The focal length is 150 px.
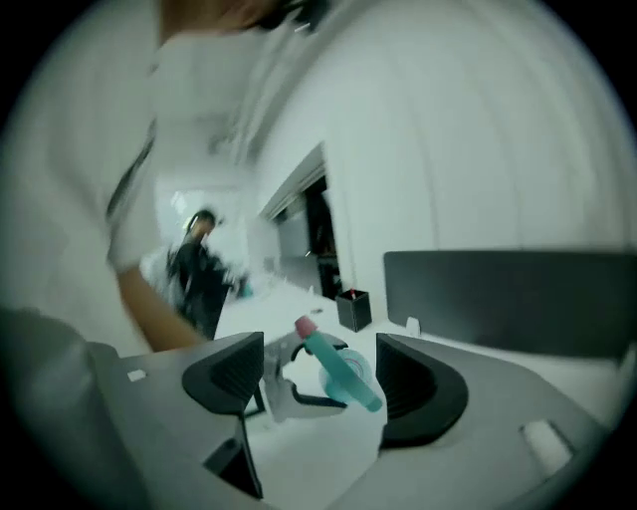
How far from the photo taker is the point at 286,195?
1.725m

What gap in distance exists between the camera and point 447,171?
380 mm

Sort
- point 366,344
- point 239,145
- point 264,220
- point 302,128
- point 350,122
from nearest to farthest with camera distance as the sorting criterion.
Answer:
point 366,344
point 350,122
point 302,128
point 239,145
point 264,220

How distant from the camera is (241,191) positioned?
2.420 m

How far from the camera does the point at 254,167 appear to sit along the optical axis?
8.198ft

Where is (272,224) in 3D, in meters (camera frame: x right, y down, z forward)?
(-0.863, -0.559, 2.670)

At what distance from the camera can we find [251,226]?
2.511 m

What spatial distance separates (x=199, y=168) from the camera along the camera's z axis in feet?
6.699

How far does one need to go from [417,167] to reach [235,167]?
2983 millimetres

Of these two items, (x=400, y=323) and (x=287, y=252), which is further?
(x=287, y=252)

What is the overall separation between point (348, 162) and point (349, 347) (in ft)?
2.764

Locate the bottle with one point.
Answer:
(343, 374)

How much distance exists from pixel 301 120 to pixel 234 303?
1585 millimetres

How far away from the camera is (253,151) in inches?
96.61

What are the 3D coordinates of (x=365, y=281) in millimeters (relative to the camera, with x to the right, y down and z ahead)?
(254, 144, 789)

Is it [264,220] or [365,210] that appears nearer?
[365,210]

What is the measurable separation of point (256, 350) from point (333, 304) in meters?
0.658

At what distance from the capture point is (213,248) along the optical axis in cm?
221.7
